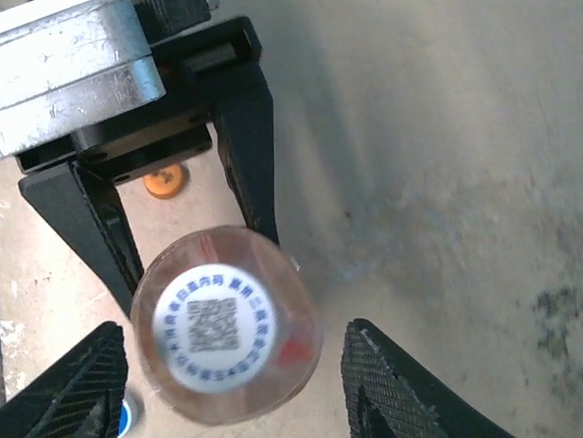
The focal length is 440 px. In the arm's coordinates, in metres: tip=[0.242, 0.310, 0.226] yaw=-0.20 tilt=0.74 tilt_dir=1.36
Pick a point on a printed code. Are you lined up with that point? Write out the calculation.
Printed code: pixel (216, 331)
Going straight down, the gripper lands at: (234, 341)
Offset right in the picture ≈ -0.004 m
Offset up in the picture ≈ 0.002 m
Picture right, in the arm's axes = (cos(yaw), sin(yaw)) = (cos(-0.20), sin(-0.20)) = (0.980, -0.199)
Picture up, in the arm's axes = (-sin(yaw), cos(yaw)) = (0.199, 0.980)
Move = offset right × picture right + offset up × picture up = -0.004 × (0.980, -0.199) + 0.002 × (0.199, 0.980) = (-0.004, 0.003) m
Target = tip + move = (0.242, 0.310) + (-0.004, 0.003) = (0.238, 0.313) m
Distance to move = √((-0.004)² + 0.003²) = 0.005 m
Lined up (within 0.02 m)? 0.005 < 0.02, so yes
